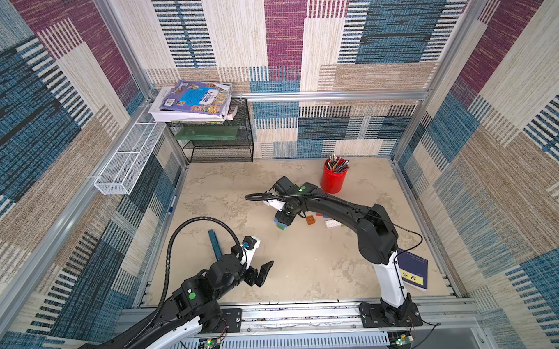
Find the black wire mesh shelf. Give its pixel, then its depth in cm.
(228, 140), 96.1 cm
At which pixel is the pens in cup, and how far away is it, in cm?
(337, 164), 104.0 cm
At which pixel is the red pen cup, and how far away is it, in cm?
(335, 169), 104.2 cm
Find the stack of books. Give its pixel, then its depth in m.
(187, 102), 0.810 m
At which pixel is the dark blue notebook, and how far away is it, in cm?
(414, 270), 84.7 cm
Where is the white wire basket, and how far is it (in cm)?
(119, 177), 71.1 cm
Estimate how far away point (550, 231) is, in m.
0.551
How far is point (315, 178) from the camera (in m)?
1.151
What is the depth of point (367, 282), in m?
0.831
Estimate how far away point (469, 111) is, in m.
0.774
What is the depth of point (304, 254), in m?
0.897
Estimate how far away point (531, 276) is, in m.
0.598
